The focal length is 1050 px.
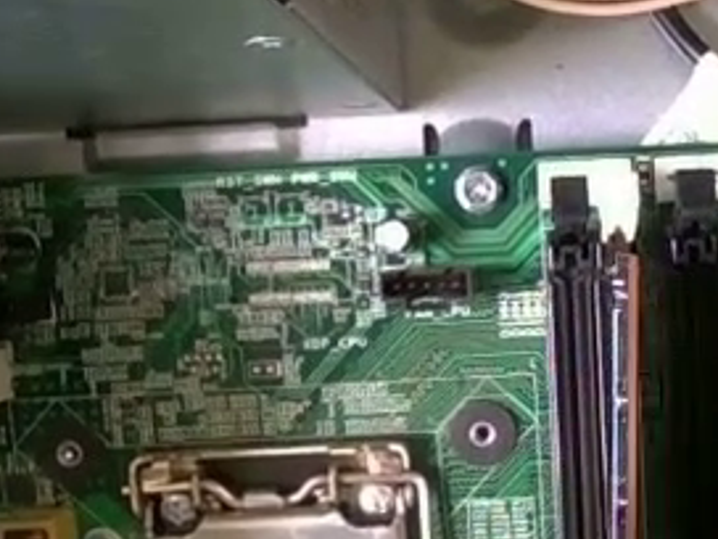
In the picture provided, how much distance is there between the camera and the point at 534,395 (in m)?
0.184

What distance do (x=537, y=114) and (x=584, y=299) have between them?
3.8cm

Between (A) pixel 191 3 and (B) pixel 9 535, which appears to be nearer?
(A) pixel 191 3

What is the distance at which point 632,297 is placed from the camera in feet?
0.540

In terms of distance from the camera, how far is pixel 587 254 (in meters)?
0.170

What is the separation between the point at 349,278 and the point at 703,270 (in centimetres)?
6.2

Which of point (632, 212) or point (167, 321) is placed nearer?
point (632, 212)

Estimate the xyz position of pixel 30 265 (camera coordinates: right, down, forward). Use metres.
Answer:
(-0.057, 0.000, 0.198)

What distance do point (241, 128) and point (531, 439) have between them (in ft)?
0.252

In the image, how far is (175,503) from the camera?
19.4cm

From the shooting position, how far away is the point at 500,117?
0.193 m

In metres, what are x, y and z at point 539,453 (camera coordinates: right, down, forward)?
(0.032, 0.033, 0.184)

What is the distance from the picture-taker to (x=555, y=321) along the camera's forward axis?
0.176 meters

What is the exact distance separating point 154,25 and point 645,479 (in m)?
0.103

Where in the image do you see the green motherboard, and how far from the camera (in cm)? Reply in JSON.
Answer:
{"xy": [310, 347], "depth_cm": 19.0}

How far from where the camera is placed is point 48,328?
198 mm

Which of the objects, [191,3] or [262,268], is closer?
[191,3]

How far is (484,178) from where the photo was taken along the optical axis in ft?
0.602
